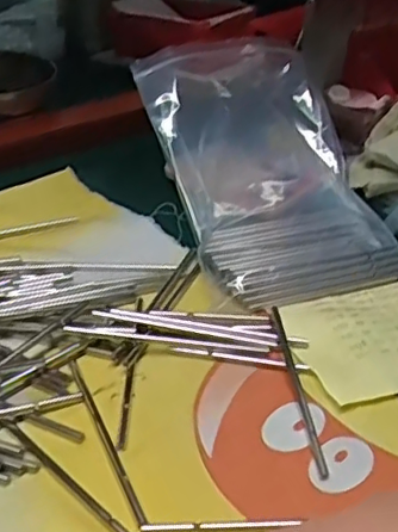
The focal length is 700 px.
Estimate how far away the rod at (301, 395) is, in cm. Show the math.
Edge pixels: (272, 306), (326, 479)
True size ≈ 10.1 cm
Apparent size = sqrt((326 - 272)^2 + (479 - 306)^2) = 181 px
Depth = focal length * true size / apparent size = 700 * 10.1 / 181 = 39.1 cm
